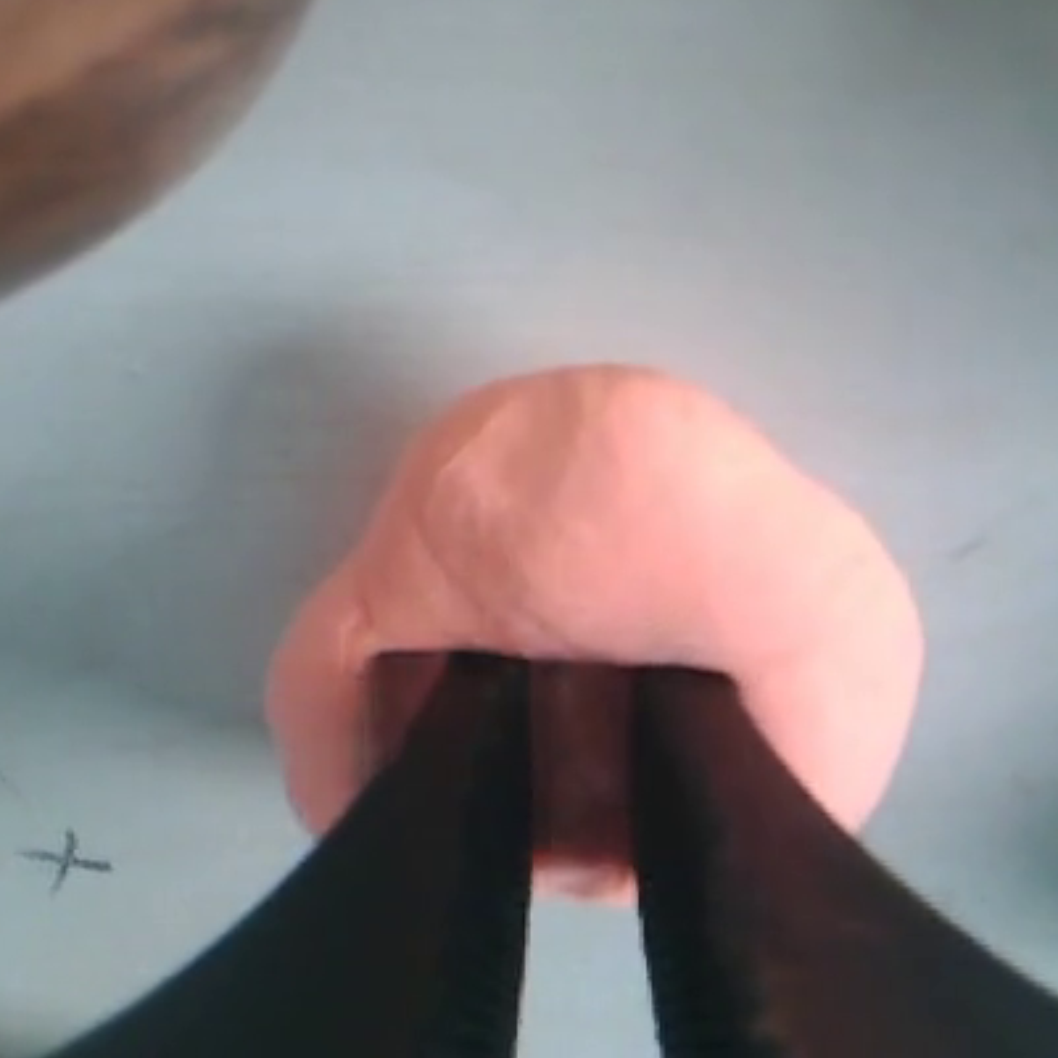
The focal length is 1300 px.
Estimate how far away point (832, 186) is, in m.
0.126
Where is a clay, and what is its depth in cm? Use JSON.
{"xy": [589, 513], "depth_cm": 10.4}
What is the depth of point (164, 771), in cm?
15.2
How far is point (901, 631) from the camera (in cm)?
11.5
